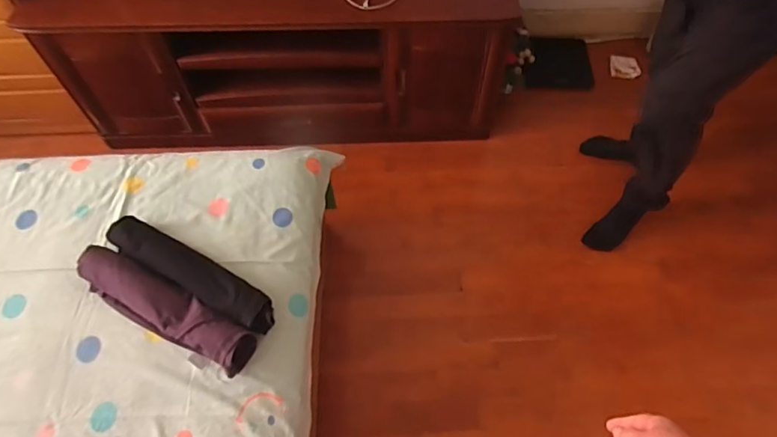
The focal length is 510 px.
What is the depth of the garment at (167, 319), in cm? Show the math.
Edges: (77, 259), (250, 360)
Physical size ~ 39.3 cm
Apparent size = sqrt((250 - 77)**2 + (360 - 259)**2) = 200 px
Depth = focal length * physical size / apparent size = 510 * 39.3 / 200 = 100.2 cm
